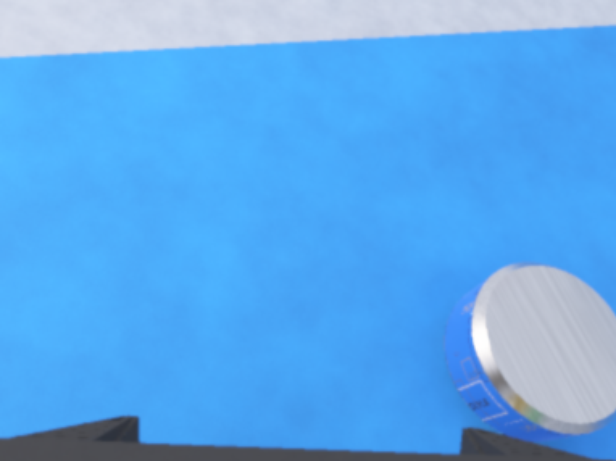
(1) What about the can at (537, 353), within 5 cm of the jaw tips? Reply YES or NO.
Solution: NO.
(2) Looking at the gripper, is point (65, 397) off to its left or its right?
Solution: Left.
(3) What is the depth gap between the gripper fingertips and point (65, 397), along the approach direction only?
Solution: 0.045 m.
